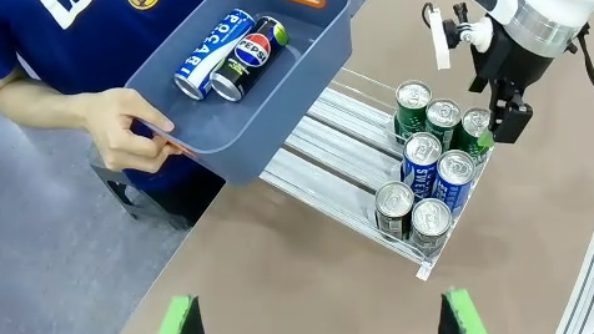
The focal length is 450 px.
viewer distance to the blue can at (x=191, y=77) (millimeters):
564
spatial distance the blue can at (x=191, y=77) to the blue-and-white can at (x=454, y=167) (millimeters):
364
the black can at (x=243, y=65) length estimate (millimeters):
125
